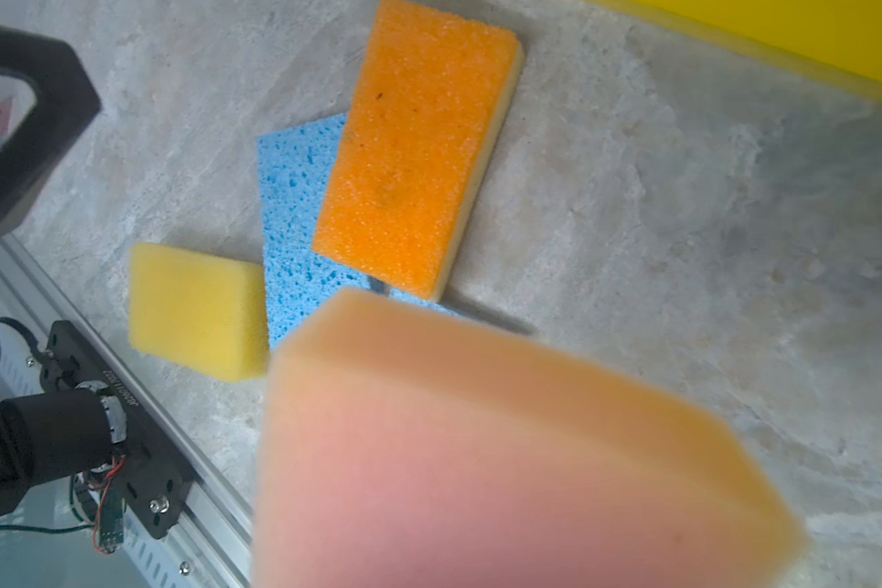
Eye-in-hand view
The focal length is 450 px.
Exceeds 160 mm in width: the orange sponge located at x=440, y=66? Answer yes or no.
No
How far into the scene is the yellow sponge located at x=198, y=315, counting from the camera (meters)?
0.28
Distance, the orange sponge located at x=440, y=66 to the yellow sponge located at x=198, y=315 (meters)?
0.20
